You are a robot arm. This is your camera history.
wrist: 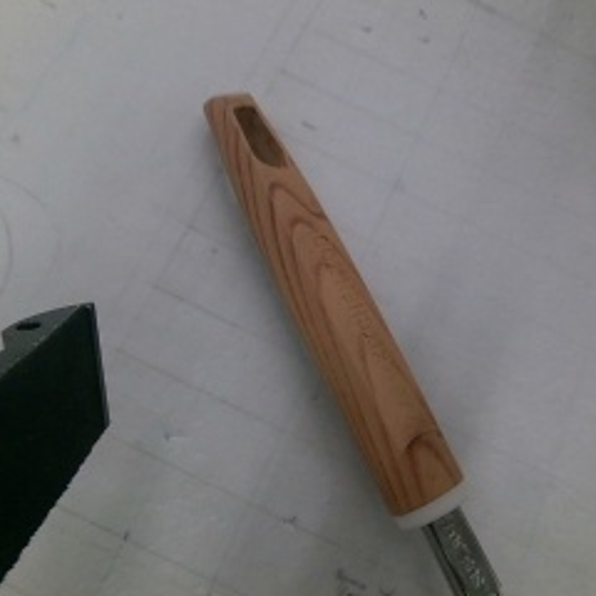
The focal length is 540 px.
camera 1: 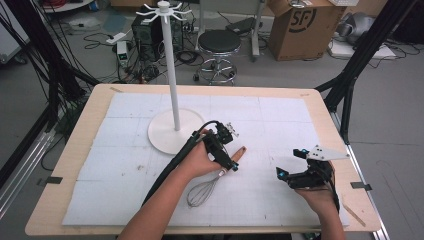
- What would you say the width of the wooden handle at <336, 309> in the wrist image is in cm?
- Roughly 2.0 cm.
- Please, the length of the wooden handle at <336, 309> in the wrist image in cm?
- Estimated 12.0 cm.
